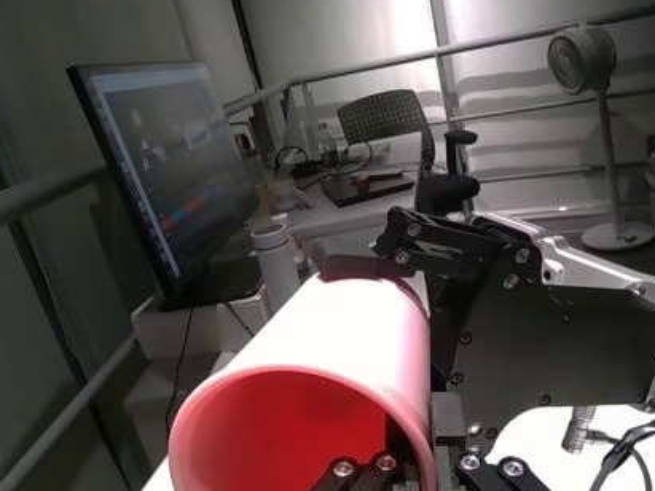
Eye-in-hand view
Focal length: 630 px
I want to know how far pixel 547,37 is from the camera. It's roughly 9.2 feet from the lens.
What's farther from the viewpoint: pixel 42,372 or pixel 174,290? My answer is pixel 42,372.
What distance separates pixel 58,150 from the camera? Roughly 4.8 feet.
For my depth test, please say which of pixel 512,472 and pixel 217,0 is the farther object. pixel 217,0
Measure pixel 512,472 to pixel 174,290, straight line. Close to 2.9 feet.
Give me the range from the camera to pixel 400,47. Approximately 9.8 feet.
